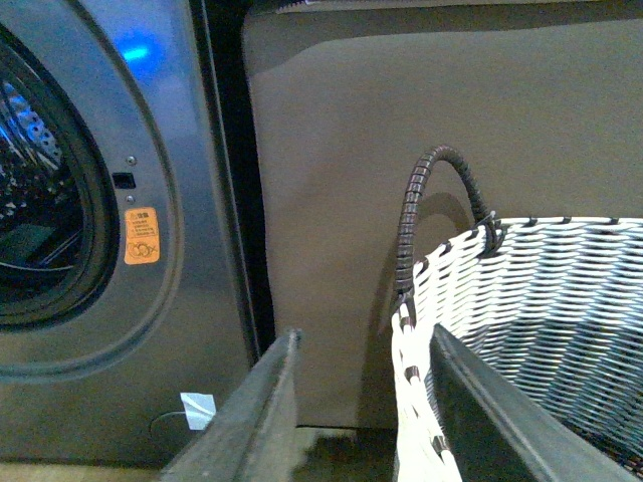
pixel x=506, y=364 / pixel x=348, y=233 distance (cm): 24.5
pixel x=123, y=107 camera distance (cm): 31.8
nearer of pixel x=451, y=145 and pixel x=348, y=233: pixel x=451, y=145
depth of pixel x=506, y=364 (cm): 45.2
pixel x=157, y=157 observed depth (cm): 34.0
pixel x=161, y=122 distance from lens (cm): 32.3
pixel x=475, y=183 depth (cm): 32.2
